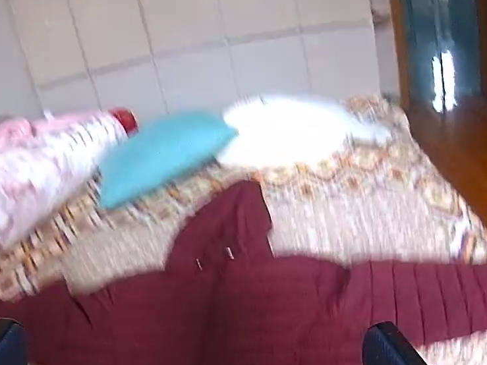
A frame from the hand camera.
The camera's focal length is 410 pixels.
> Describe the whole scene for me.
A maroon garment with a raised collar or hood is spread out on a bed with a patterned cover. Behind it are a teal pillow, a white pillow and a pink-and-white bundle or pillow, against a pale paneled headboard or wall. The image is a bit blurry, with dark gripper tips at the bottom edge and a brown floor at the right.
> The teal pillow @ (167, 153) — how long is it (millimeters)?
392 millimetres
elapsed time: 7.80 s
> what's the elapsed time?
The elapsed time is 7.80 s.
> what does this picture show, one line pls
A maroon garment laid out on a patterned bed with pillows behind it, seen from a gripper camera.
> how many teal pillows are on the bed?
One
